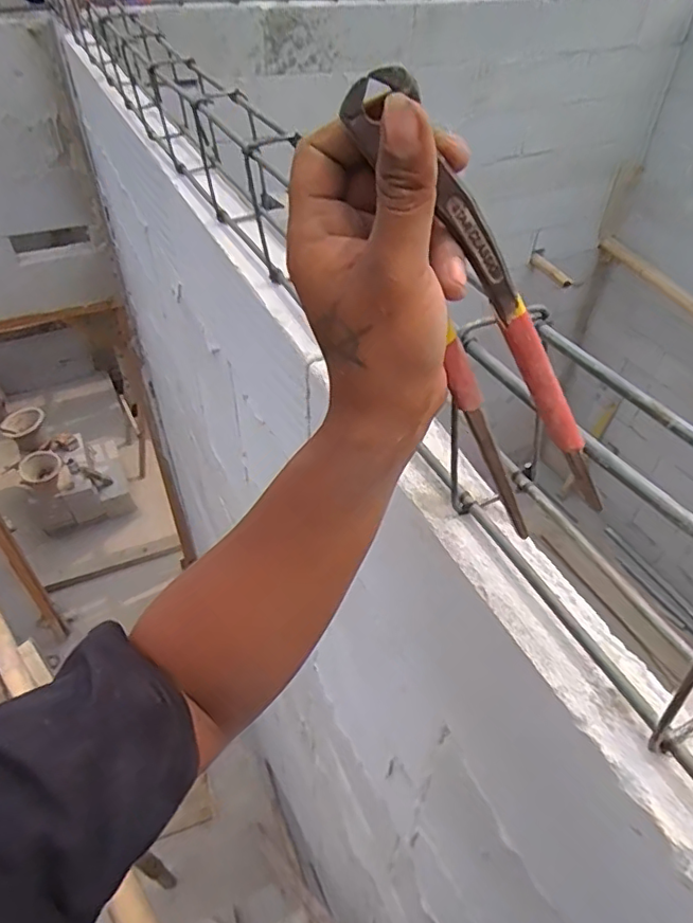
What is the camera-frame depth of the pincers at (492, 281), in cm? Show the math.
Opposite edges: (406, 70), (594, 508)
Real span across the line of sight ≈ 20.3 cm
Apparent span = sqrt((594 - 406)^2 + (508 - 70)^2) = 477 px
Focal length ≈ 590 px
Depth = focal length * real span / apparent span = 590 * 20.3 / 477 = 25.1 cm
